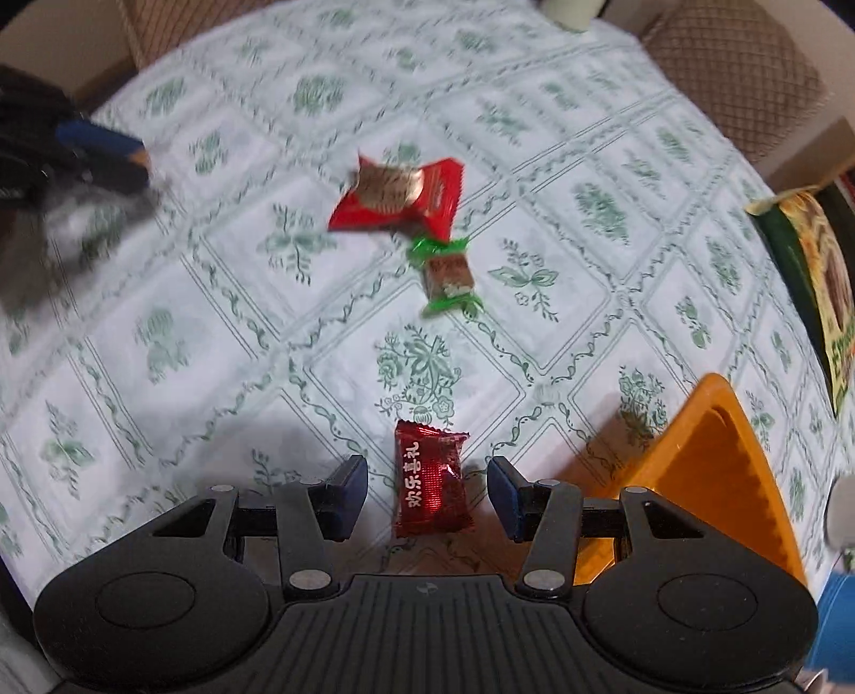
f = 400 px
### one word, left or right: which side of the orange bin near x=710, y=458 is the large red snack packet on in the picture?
left

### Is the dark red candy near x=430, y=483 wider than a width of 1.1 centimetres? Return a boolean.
true

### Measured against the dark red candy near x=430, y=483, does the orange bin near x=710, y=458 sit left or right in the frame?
right

